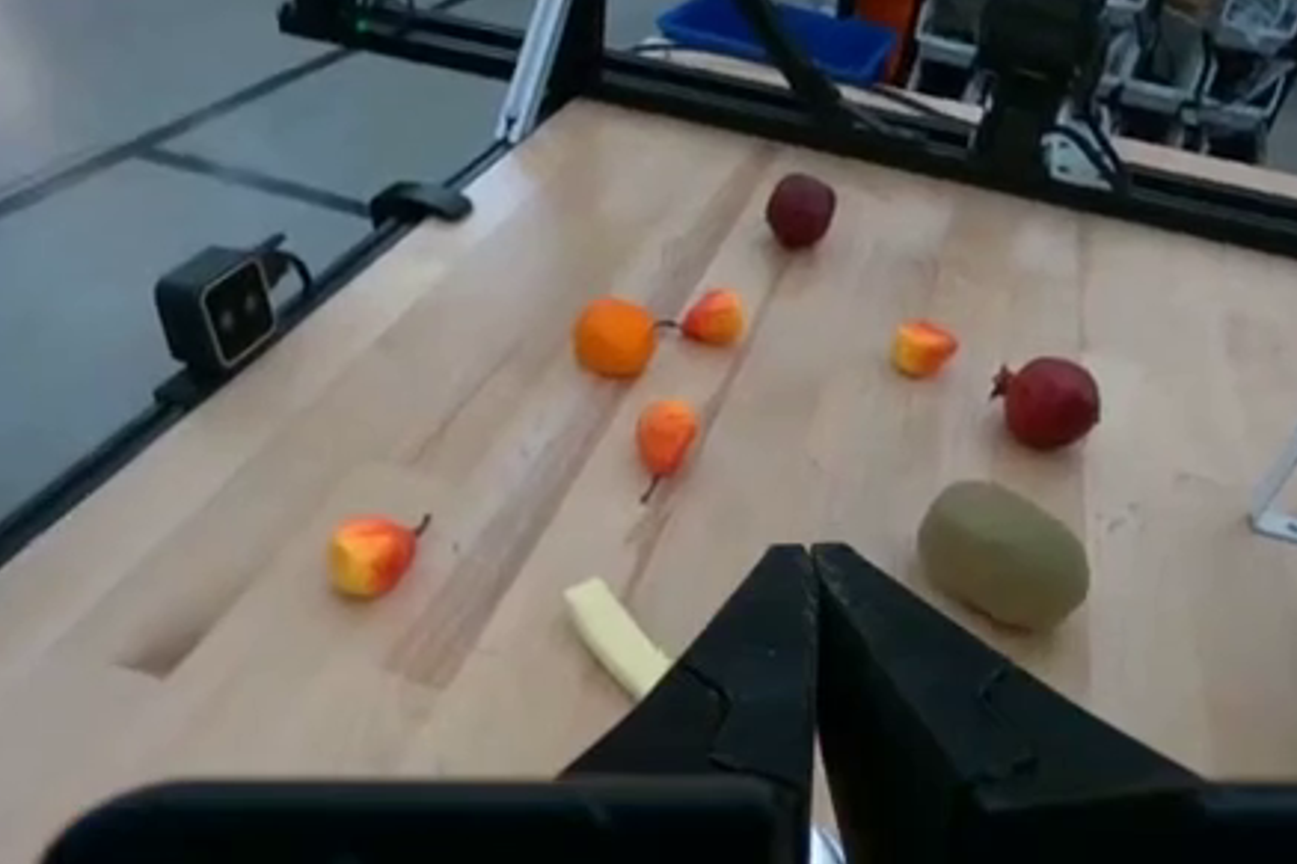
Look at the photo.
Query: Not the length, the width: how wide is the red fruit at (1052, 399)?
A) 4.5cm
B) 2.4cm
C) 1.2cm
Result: A) 4.5cm
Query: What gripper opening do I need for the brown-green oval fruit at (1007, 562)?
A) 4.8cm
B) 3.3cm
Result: A) 4.8cm
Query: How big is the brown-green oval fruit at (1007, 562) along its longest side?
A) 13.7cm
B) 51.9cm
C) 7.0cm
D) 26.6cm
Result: C) 7.0cm
